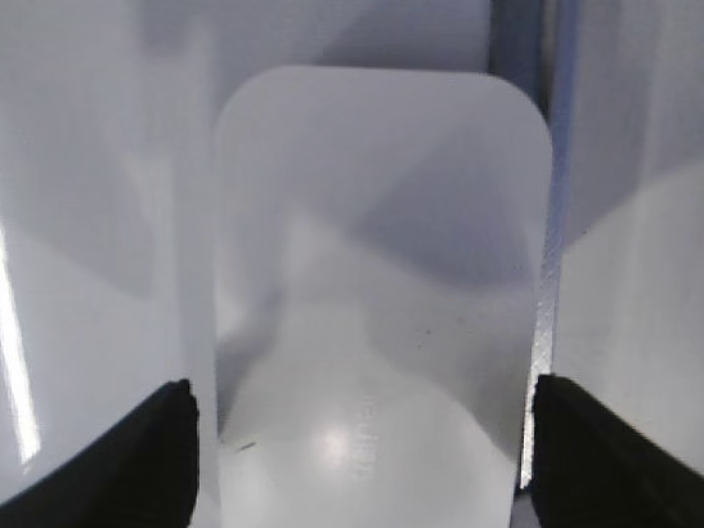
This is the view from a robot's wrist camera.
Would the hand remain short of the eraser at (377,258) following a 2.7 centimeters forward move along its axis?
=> no
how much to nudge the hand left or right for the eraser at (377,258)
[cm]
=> right: 0.4 centimeters
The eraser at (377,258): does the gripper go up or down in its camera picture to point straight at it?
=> up
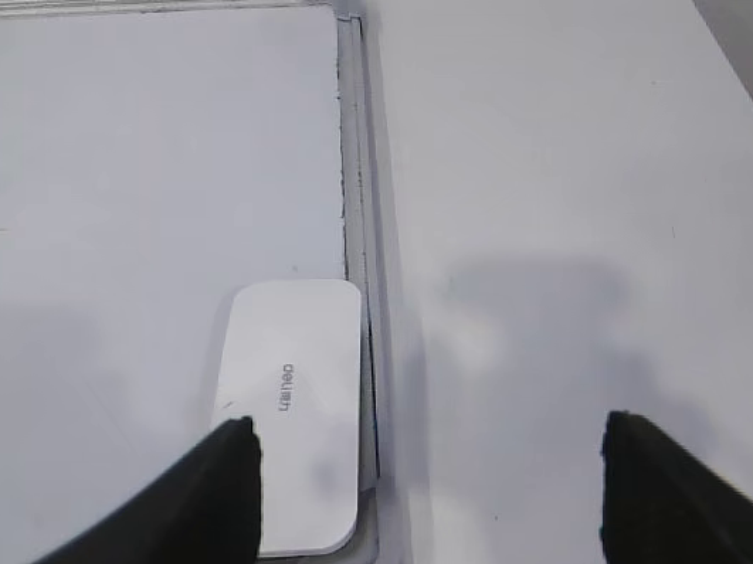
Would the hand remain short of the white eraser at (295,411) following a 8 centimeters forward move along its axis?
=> yes
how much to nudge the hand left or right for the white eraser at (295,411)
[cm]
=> left: 5.2 centimeters
